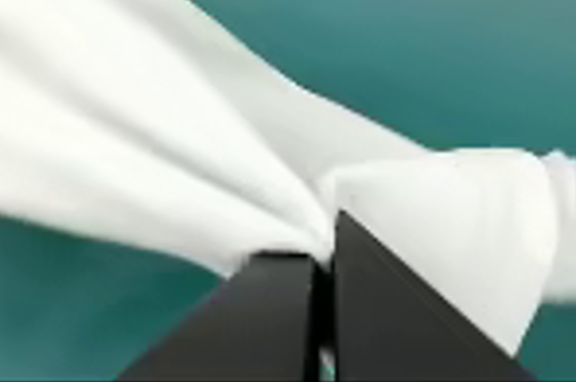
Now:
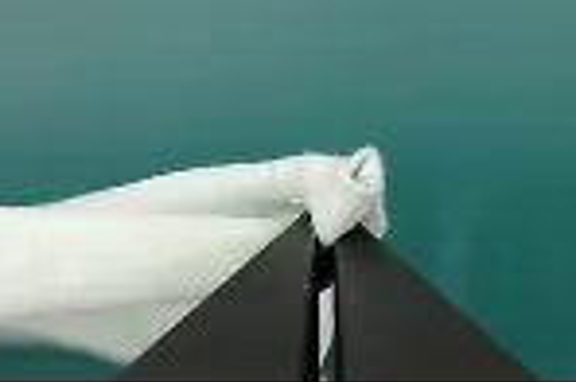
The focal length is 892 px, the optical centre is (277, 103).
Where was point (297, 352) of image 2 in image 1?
on the gripper
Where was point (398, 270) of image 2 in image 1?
on the gripper
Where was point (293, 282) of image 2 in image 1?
on the gripper
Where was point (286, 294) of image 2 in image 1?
on the gripper
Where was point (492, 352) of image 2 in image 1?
on the gripper
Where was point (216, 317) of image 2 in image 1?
on the gripper
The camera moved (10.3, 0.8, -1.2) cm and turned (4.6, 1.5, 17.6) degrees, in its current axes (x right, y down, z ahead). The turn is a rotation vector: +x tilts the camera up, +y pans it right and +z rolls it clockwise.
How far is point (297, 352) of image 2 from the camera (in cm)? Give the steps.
Same point in image 1: it moves with the camera, so can't triangulate
Depth by eye ≈ 11.0 cm
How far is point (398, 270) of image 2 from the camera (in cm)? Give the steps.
Same point in image 1: it moves with the camera, so can't triangulate
Depth by eye ≈ 13.8 cm
